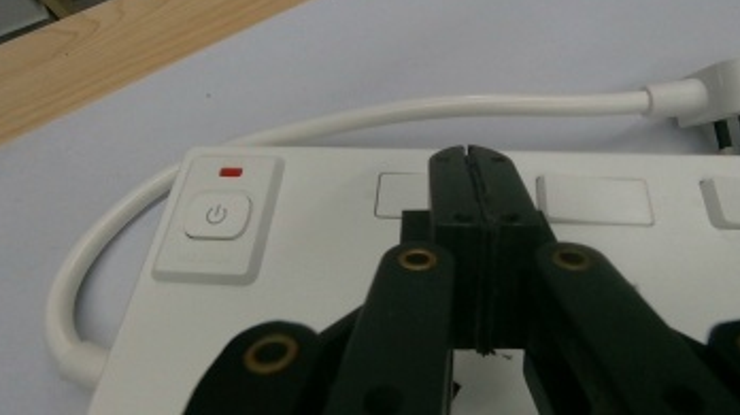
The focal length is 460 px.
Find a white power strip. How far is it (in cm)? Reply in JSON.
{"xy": [730, 233], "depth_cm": 11.7}
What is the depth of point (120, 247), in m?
0.154
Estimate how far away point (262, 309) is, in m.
0.115
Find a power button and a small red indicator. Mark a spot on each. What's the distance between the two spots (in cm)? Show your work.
Power button: pixel (217, 213), depth ≈ 12.7 cm
Small red indicator: pixel (230, 171), depth ≈ 13.4 cm
Offset across the image ≈ 1.2 cm
Depth offset = 13.4 - 12.7 = 0.7 cm
Distance = √(offset across the image² + depth offset²) = √(1.2² + 0.7²) = 1.4 cm
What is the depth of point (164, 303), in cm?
11.8
